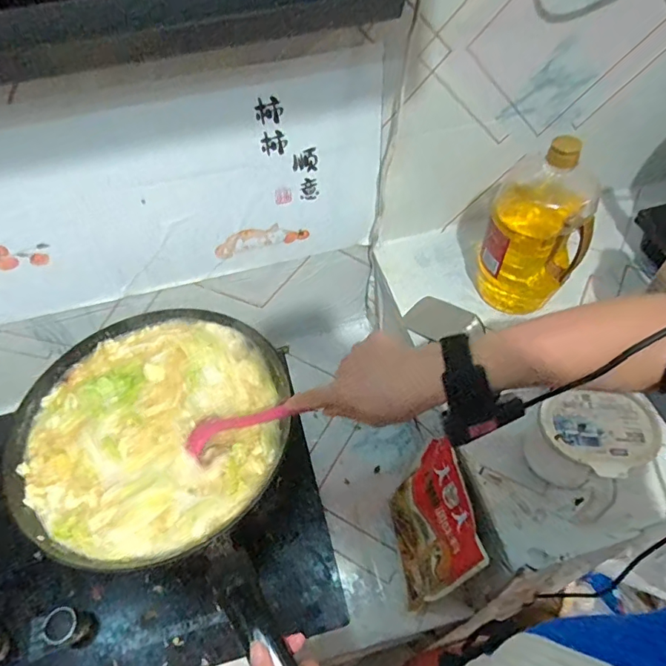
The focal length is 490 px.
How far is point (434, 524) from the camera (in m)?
0.612
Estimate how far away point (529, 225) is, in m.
0.558
